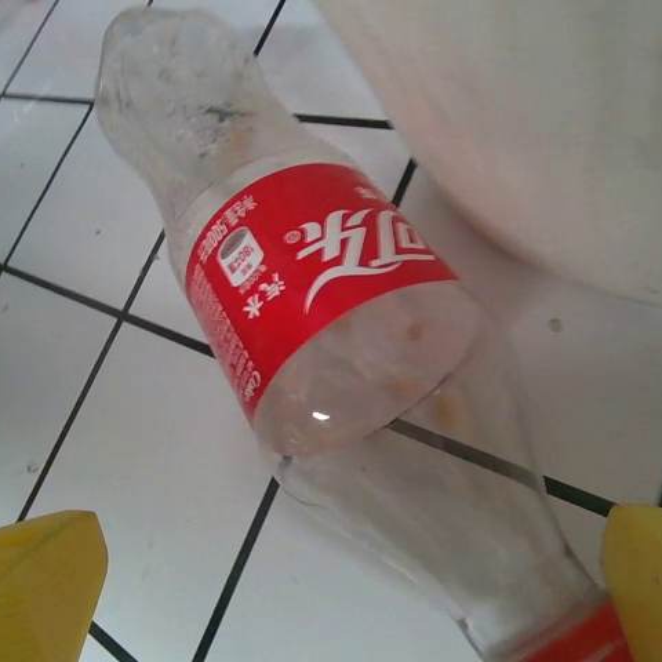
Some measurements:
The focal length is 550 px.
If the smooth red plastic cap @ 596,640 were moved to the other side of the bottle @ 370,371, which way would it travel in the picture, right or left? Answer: left
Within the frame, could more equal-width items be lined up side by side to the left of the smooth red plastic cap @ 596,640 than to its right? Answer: yes
